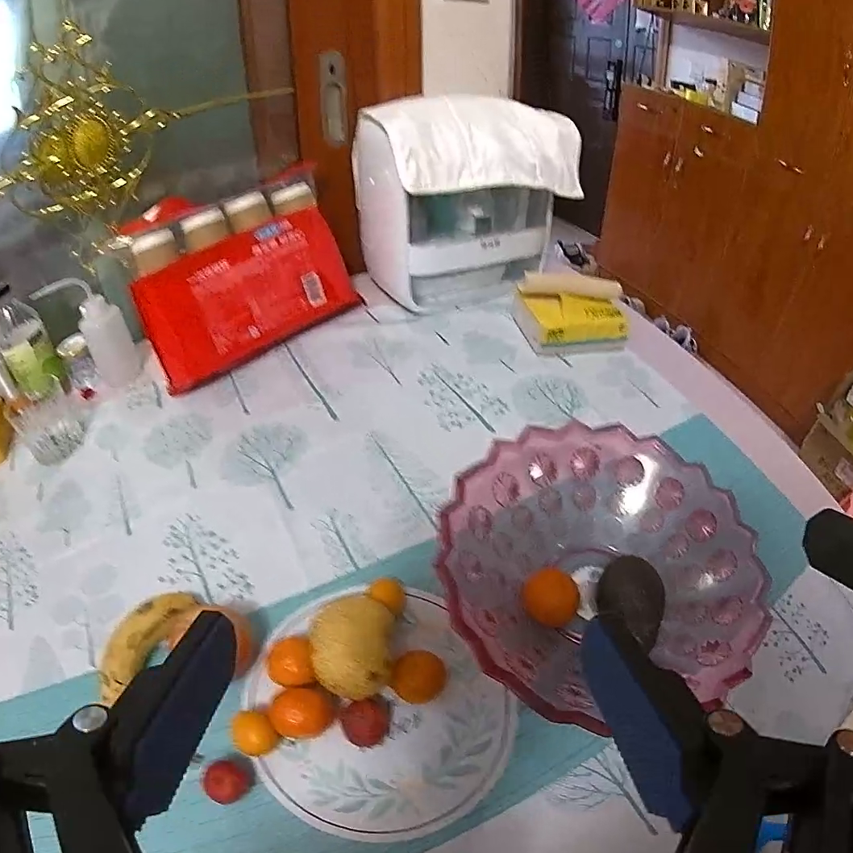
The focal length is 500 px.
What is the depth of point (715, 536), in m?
0.37
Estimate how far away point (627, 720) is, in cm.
7.7
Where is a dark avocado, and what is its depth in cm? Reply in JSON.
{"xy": [630, 598], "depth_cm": 33.0}
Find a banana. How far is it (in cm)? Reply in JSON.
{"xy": [140, 638], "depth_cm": 34.6}
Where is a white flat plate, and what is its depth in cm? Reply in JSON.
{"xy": [447, 780], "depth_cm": 30.3}
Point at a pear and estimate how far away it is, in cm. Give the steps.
Location: (354, 647)
Edge pixels: (308, 640), (391, 651)
Size in pixels = √((391 - 308)² + (651 - 640)²) = 84 px
Real size ≈ 5.6 cm
Distance = focal length · real size / size in pixels = 500 · 5.6 / 84 = 33.3 cm
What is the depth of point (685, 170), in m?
1.46
